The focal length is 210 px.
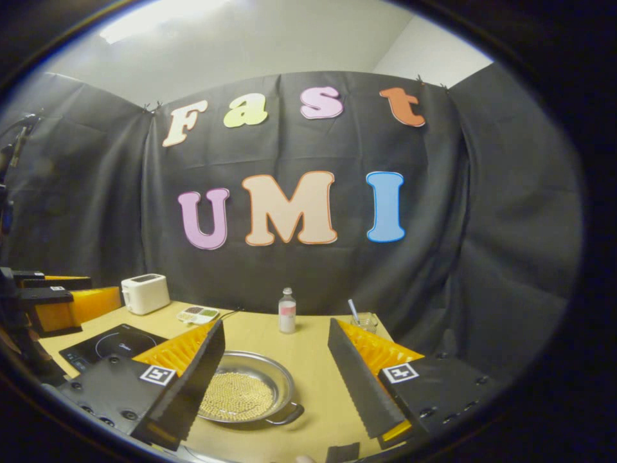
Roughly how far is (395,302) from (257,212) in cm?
75.1

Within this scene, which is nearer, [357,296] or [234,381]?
[234,381]

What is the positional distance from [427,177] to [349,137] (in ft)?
1.28

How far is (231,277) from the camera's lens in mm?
853

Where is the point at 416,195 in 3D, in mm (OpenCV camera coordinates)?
(465, -172, 793)

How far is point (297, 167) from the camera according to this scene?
2.652ft

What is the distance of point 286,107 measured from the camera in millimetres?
793

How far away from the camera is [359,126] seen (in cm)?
78.5

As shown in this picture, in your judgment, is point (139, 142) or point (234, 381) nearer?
point (234, 381)

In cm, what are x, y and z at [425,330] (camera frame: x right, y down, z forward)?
(62.1, 55.4, 82.2)

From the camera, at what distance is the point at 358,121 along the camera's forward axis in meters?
0.78

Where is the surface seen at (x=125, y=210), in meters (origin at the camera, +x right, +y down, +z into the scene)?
(-0.907, -0.131, 0.732)

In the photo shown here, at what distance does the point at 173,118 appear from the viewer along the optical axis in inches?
32.44

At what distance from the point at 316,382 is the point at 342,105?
3.803 feet

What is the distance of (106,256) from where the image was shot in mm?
594

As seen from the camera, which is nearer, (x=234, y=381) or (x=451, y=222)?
(x=234, y=381)

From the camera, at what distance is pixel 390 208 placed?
2.636 feet

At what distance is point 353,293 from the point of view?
2.750ft

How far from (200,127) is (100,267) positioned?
0.92m

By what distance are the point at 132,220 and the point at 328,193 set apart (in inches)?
38.65

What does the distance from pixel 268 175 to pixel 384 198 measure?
48.6 cm
